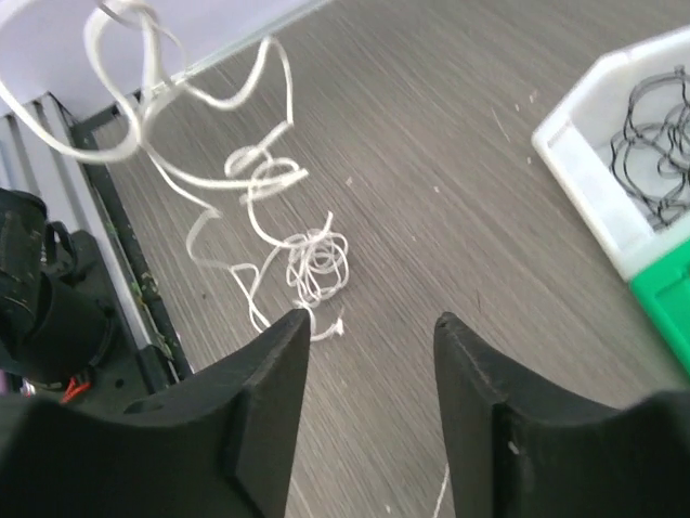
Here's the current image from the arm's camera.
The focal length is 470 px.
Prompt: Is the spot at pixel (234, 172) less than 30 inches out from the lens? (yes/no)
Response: Yes

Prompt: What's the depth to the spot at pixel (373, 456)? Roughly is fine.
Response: 11 inches

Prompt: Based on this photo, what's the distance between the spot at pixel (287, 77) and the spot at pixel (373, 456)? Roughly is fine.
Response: 14 inches

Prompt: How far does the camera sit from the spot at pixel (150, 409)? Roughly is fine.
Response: 3 inches

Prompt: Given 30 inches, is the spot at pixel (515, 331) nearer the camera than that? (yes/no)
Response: Yes

